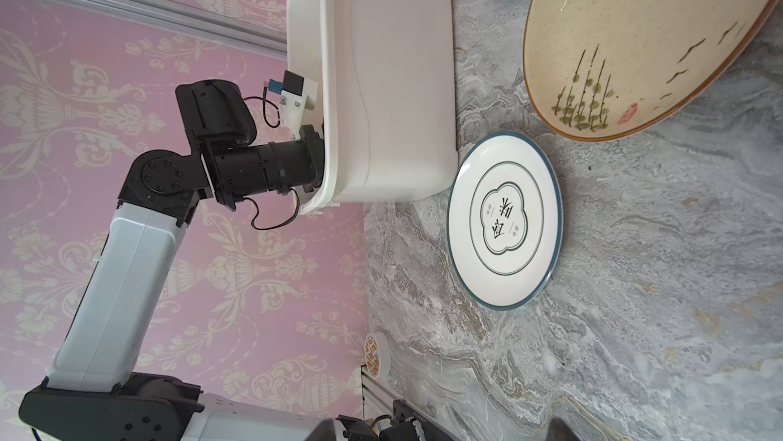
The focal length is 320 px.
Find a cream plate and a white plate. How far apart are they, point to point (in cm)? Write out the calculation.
Cream plate: pixel (647, 49), depth ≈ 23.2 cm
White plate: pixel (506, 221), depth ≈ 35.8 cm
Offset across the image ≈ 12.7 cm
Depth offset = 35.8 - 23.2 = 12.6 cm
Distance = √(offset across the image² + depth offset²) = √(12.7² + 12.6²) = 17.9 cm
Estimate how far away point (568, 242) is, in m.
0.30
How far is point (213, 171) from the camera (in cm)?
37.9
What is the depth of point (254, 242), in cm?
71.1
